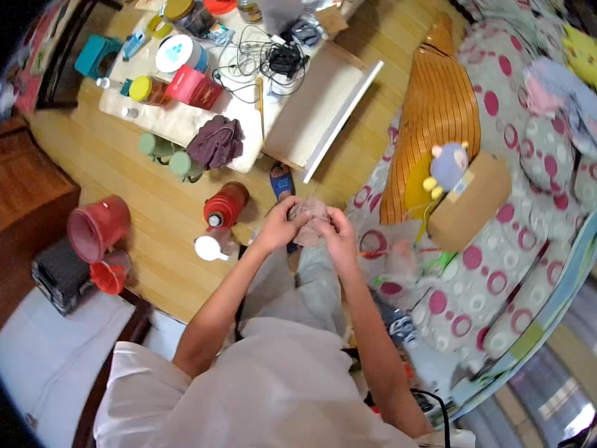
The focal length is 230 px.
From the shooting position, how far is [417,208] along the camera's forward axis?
0.789 metres

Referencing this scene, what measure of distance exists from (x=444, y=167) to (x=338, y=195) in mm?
602

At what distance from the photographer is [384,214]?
2.750 feet

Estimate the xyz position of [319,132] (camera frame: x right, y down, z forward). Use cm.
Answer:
(8.4, -39.2, 92.9)

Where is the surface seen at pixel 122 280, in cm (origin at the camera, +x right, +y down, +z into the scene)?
(-121.3, 37.6, 119.7)

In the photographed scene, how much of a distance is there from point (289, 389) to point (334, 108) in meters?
0.987

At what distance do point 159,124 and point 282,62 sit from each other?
42.9 cm

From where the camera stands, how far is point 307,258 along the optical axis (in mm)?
703

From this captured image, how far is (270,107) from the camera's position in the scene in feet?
1.967

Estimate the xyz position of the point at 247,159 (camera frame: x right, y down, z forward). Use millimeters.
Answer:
(-152, -188, 644)

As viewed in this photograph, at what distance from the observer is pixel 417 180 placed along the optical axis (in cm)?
75.5

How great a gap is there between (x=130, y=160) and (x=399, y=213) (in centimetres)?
147.0

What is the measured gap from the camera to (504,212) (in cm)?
69.5

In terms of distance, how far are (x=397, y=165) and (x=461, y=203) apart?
0.995 ft

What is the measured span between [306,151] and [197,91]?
58.1 cm

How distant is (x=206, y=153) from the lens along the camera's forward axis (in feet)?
1.961

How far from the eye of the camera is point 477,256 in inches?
31.01

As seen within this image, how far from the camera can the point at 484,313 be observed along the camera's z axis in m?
0.714

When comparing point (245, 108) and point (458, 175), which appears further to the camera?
point (458, 175)
